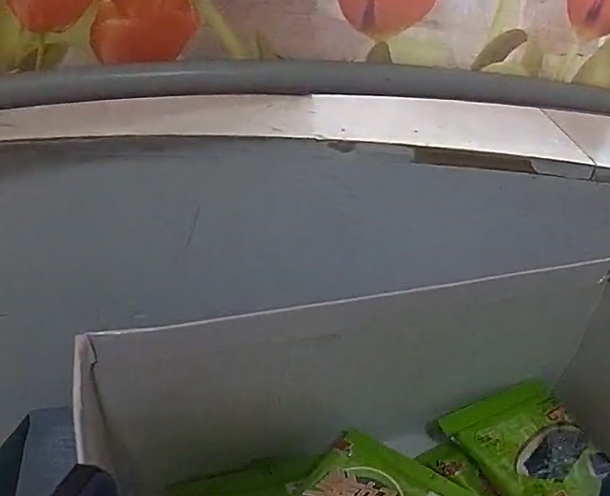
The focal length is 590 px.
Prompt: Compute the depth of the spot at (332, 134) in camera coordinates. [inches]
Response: Roughly 14.4 in from the viewpoint.

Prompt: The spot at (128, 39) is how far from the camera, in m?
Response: 0.280 m or so.

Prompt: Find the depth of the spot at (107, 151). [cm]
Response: Maybe 34.6 cm.

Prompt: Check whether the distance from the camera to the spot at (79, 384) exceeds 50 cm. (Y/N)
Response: N

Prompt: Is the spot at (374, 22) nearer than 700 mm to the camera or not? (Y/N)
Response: Y

